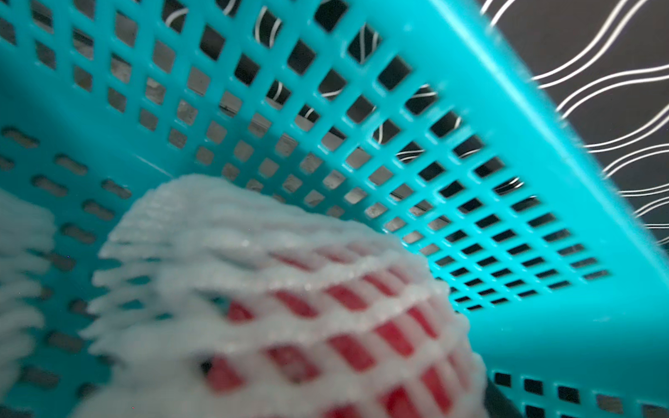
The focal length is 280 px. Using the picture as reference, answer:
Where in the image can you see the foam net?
(215,238)

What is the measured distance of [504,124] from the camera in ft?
0.258

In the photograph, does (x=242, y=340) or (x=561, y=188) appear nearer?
(x=242, y=340)

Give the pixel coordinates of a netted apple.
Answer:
[345, 346]

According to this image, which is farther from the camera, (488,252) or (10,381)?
(488,252)

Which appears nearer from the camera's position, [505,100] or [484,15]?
[505,100]

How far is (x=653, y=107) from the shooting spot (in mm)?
156

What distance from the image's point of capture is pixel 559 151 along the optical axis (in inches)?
3.17

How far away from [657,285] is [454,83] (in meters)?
0.124

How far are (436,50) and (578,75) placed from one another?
13.1cm

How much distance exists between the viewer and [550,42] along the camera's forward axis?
0.131 metres

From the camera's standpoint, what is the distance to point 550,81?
0.484 feet

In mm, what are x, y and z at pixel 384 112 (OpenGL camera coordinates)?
(16, 29, -89)

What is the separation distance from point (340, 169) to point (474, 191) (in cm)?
5.1

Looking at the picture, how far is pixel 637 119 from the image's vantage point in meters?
0.164

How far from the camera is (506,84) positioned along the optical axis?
7.0 centimetres

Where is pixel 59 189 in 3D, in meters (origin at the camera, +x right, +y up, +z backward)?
(-0.102, 0.007, -0.106)

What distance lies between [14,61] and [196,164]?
6.3 cm

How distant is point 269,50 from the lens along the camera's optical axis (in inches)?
3.38
